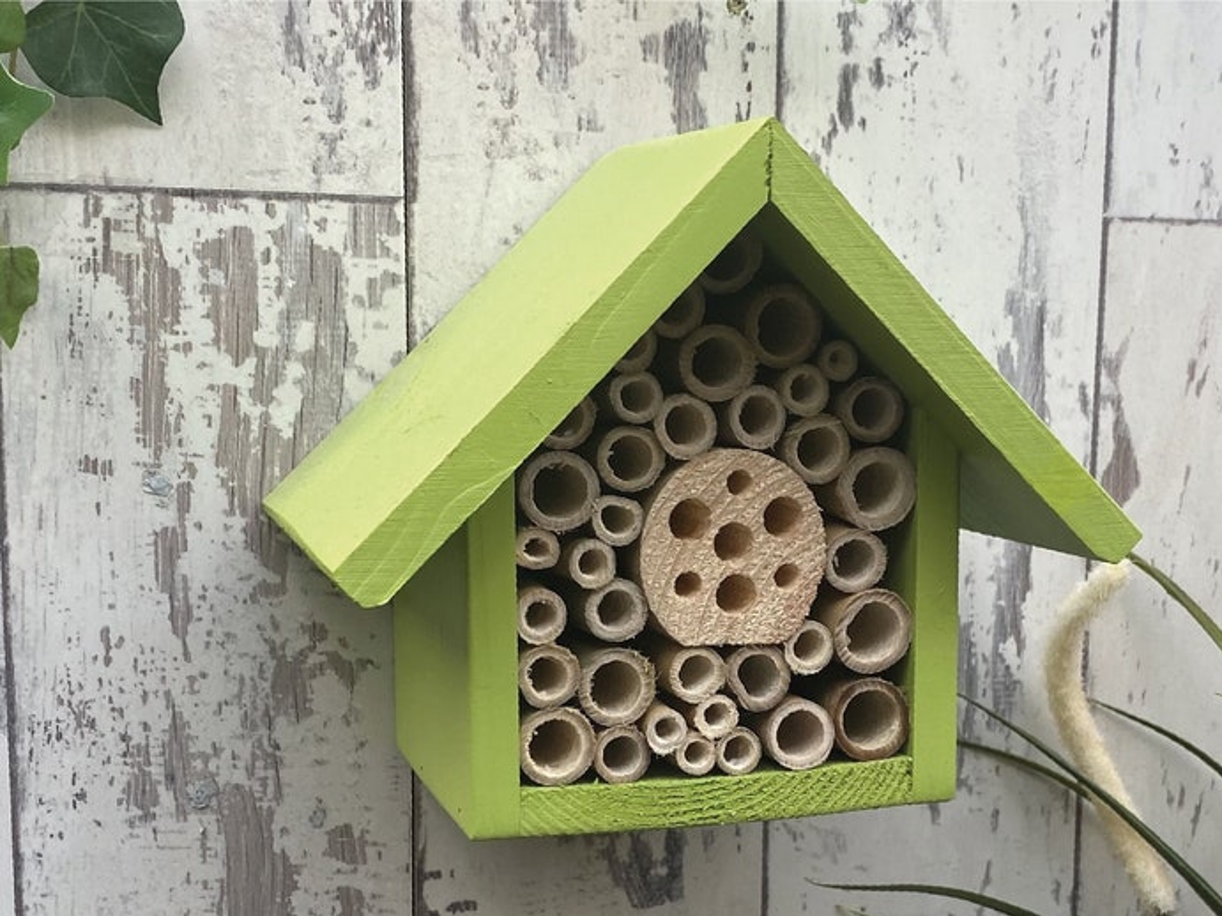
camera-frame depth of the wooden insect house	18.4 inches.
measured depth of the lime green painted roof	17.0 inches.
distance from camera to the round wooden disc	18.4 inches.
